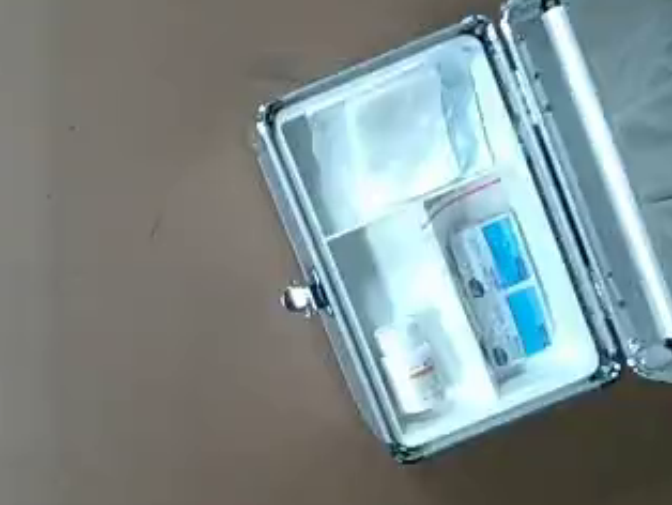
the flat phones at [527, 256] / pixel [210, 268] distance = No flat phones in this image
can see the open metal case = 1
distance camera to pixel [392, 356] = 55.0 cm
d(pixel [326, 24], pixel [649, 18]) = 25.5 cm
